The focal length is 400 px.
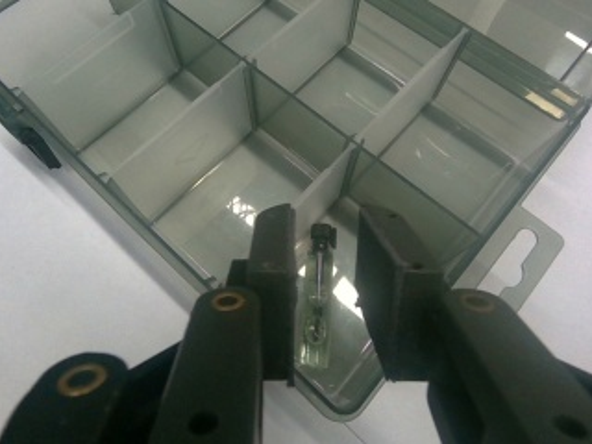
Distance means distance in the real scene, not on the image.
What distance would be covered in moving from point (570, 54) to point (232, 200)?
17.6 centimetres

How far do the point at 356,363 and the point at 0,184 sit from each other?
6.40 inches

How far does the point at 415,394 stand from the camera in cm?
14.1

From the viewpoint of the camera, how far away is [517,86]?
150 mm

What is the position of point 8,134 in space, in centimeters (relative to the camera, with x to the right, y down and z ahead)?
(-12.8, -3.9, 17.5)

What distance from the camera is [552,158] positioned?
0.131 meters

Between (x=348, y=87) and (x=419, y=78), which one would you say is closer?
(x=419, y=78)

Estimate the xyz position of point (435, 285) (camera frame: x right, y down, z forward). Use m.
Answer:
(0.025, 0.011, 0.073)

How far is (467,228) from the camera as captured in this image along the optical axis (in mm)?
119

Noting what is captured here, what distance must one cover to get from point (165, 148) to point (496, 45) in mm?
121

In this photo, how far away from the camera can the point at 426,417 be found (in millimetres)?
138

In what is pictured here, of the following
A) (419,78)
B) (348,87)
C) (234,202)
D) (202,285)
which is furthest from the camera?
(348,87)

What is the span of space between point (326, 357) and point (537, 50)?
177 millimetres

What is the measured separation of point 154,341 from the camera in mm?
146

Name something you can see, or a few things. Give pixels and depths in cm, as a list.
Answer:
- black cap (322, 234): 14.9 cm

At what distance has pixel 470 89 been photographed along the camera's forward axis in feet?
0.606

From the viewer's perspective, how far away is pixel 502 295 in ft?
0.388
